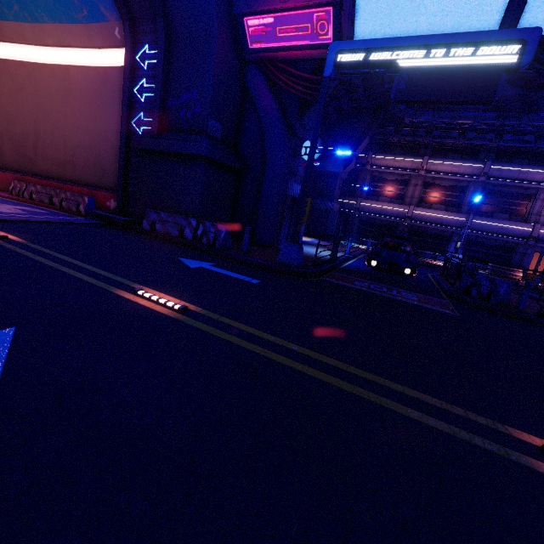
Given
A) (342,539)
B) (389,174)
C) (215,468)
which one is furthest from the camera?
(389,174)

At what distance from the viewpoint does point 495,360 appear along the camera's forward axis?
521 centimetres

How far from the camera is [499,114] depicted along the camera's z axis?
1775 cm

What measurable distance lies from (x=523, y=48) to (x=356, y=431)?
32.3ft

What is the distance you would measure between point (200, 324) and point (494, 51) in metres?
9.87

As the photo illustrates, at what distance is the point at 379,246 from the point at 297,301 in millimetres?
8132

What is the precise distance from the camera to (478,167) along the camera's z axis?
24047 mm

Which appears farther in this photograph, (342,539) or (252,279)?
(252,279)

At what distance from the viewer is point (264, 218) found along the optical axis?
13508 mm

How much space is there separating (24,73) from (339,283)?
21635mm

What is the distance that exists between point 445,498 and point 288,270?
7472 mm

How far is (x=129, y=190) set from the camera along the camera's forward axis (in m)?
14.1

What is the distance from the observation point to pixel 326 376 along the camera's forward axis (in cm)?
362

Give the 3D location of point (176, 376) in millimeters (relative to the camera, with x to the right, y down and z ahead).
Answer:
(-1081, 1177, 3074)

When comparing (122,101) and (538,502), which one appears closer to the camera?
(538,502)

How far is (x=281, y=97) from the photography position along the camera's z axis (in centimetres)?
1435

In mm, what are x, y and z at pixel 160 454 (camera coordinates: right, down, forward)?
(-876, 1428, 2131)

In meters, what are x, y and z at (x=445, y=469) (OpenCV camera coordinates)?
(1.59, 1.81, 2.49)

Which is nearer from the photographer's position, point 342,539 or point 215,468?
point 342,539

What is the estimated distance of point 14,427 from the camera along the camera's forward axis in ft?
6.96

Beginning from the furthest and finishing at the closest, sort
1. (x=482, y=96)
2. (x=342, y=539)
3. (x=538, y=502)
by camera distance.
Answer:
1. (x=482, y=96)
2. (x=538, y=502)
3. (x=342, y=539)

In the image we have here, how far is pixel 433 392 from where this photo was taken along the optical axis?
373cm

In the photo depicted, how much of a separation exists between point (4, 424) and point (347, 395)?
3242 mm
